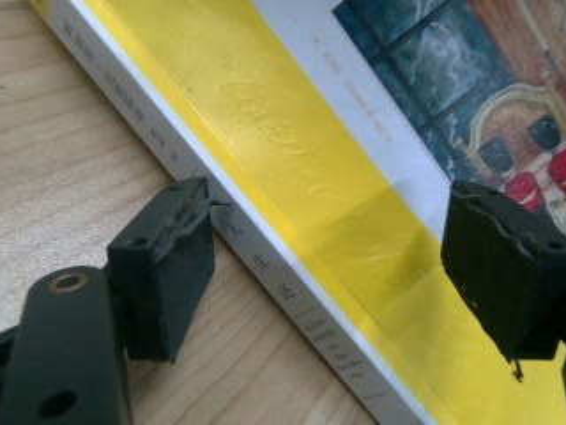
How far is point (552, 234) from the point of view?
6.9 centimetres

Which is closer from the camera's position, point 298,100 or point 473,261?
point 473,261

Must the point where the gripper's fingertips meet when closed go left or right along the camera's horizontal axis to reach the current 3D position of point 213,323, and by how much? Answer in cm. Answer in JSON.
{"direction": "left", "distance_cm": 3.4}

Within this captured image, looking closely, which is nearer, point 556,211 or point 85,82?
point 85,82

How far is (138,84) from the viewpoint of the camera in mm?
95

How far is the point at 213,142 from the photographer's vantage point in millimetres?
100

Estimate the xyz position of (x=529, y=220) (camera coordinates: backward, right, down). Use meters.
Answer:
(-0.076, 0.051, 0.002)

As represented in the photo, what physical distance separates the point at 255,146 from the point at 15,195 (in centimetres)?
5.8

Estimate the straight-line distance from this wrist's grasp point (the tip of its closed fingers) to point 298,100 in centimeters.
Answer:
3.8

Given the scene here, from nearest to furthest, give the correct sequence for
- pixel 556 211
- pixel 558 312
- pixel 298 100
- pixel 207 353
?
pixel 558 312 → pixel 207 353 → pixel 298 100 → pixel 556 211

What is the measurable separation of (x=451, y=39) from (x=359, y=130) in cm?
5.1

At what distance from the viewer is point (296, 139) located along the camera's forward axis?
4.34 inches

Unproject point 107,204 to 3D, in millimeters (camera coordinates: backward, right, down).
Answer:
(-102, -46, -2)

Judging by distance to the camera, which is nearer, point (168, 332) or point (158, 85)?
point (168, 332)

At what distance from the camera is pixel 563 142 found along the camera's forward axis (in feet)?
0.441

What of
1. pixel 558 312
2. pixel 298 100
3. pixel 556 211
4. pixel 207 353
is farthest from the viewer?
pixel 556 211

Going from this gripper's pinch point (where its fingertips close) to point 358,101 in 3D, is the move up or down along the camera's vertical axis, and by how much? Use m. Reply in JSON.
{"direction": "up", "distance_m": 0.039}

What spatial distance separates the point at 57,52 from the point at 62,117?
0.081 ft

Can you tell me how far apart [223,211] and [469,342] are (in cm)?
8.0

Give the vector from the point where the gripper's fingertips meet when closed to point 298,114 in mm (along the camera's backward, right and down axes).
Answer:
(-4, -11, -31)

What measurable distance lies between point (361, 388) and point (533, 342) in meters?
0.050

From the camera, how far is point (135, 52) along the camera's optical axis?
0.345 feet

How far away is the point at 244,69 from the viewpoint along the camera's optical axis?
115mm

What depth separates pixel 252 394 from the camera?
0.096 meters

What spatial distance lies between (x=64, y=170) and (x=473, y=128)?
0.135m

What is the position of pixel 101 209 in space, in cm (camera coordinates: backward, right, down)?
(-10.1, -4.6, -0.1)

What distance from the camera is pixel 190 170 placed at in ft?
0.317
